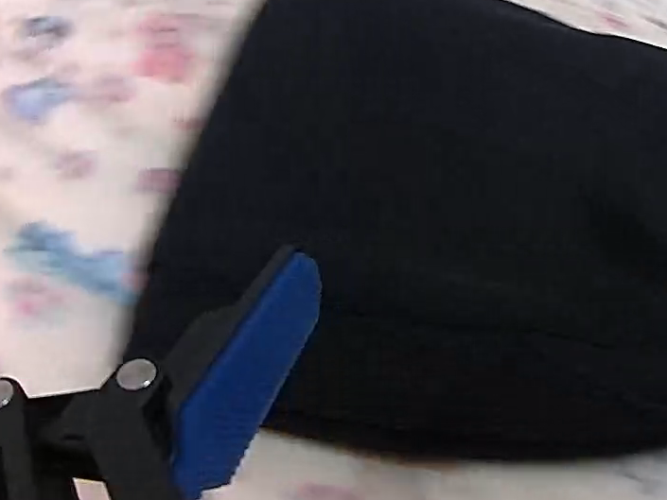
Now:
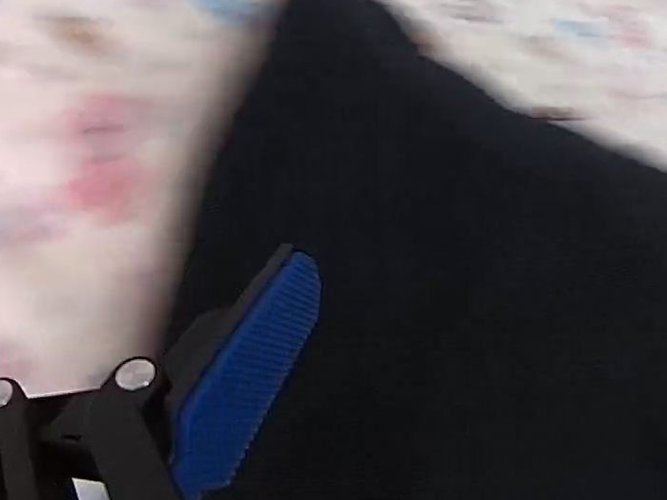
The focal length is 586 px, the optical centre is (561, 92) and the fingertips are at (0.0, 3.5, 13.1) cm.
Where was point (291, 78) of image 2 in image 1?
[302, 12]
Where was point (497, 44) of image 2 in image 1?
out of view
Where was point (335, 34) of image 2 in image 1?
out of view
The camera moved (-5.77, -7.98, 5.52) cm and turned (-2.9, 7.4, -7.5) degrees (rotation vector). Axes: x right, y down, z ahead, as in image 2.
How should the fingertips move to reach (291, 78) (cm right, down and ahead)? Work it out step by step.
Same point in image 1: (302, 12)
Lens distortion: too large to triangulate
Estimated depth ~ 20.5 cm
Right of the camera ~ -10.2 cm
Down from the camera ~ -0.5 cm
Offset = (right, down, depth) - fingertips = (-10.2, -0.5, 20.5) - (0.0, 3.5, 13.1) = (-10.2, -4.0, 7.4) cm
Between the fingers? no
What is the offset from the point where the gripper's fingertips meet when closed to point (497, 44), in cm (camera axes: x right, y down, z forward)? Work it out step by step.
Same point in image 1: out of view, so can't triangulate
Estimated depth ~ 34.5 cm
Right of the camera = (x - centre x) * depth / focal length = (497 - 561) * 34.5 / 586 = -3.8 cm
Down from the camera = (y - centre y) * depth / focal length = (44 - 92) * 34.5 / 586 = -2.8 cm
Offset = (right, down, depth) - fingertips = (-3.8, -2.8, 34.5) - (0.0, 3.5, 13.1) = (-3.8, -6.3, 21.4) cm
Between the fingers? no
